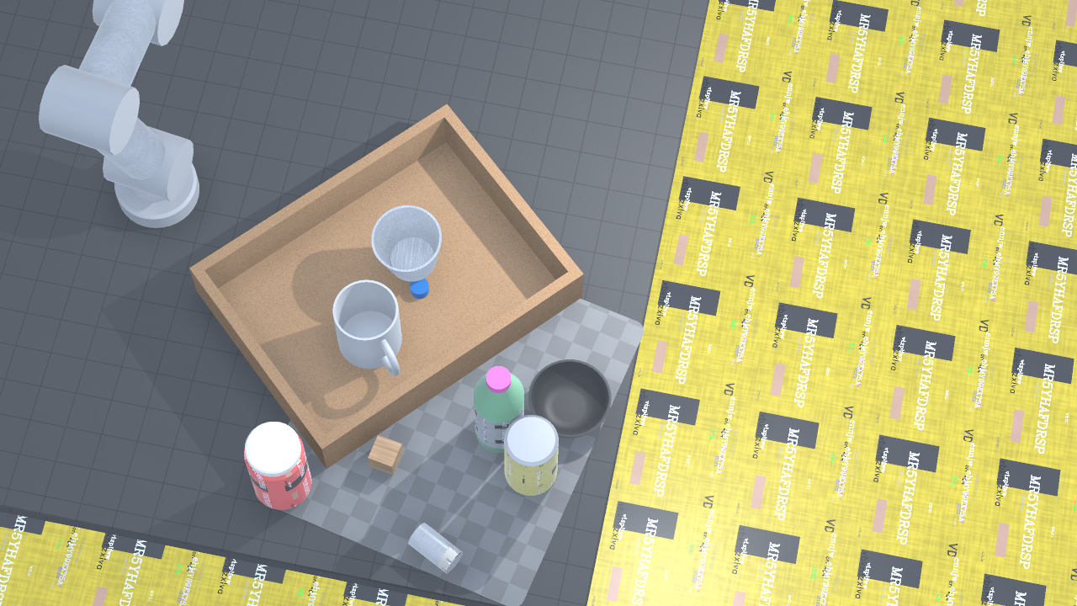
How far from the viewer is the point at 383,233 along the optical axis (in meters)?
2.950

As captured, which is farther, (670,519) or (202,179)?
(670,519)

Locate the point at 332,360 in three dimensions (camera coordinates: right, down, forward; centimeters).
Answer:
(-26.3, 7.4, 295.5)

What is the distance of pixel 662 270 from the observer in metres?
3.800

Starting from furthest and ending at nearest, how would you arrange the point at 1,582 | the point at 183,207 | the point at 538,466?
1. the point at 1,582
2. the point at 183,207
3. the point at 538,466

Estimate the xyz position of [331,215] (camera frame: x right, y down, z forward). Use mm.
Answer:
(-273, -114, 3034)

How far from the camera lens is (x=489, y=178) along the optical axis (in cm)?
299.7

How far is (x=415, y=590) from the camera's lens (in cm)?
284.4

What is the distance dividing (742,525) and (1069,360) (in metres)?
0.609

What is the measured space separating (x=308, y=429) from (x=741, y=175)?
1.258 metres

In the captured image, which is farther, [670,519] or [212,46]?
[670,519]

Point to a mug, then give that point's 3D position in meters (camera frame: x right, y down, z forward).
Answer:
(368, 325), at (-0.218, 0.029, 2.970)

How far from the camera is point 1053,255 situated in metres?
3.817

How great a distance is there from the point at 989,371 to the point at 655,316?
54.9 centimetres

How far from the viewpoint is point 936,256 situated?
3814 millimetres

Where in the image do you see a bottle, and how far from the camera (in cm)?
(496, 406), 278.2 cm

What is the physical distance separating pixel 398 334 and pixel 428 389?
0.263 ft

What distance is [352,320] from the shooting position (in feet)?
9.753

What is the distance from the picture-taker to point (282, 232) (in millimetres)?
2980
